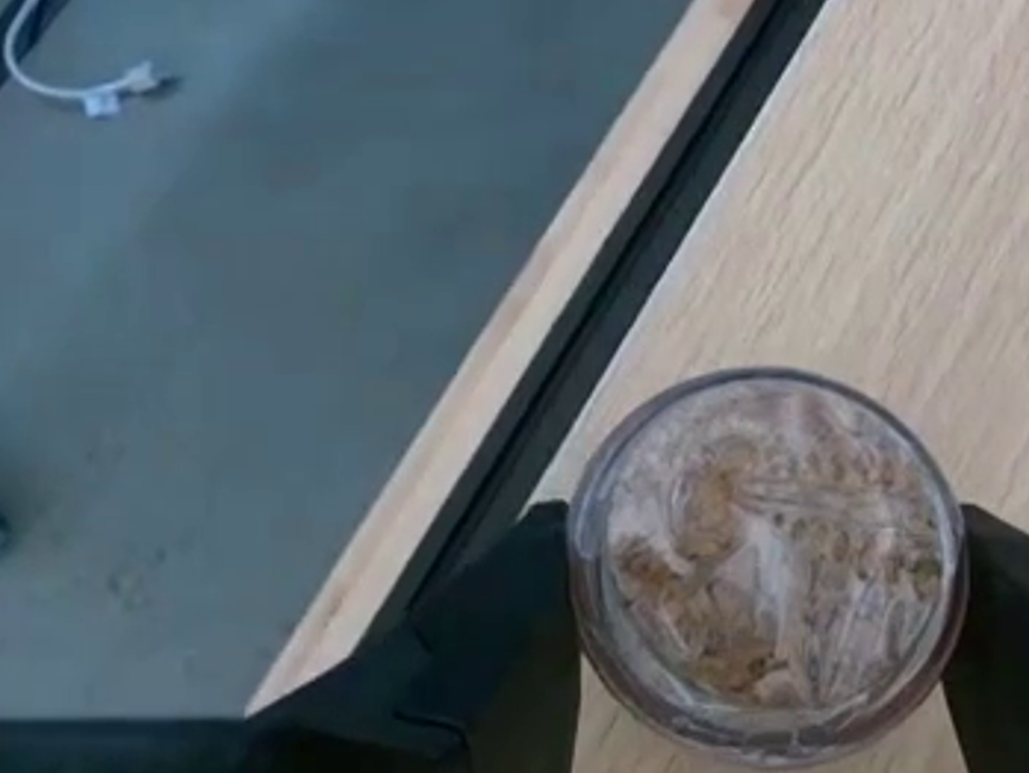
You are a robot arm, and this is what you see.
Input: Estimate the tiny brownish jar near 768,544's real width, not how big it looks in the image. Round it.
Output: That'd be about 4 cm.
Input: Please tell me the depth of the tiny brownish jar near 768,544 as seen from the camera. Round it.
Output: I'd say 9 cm.
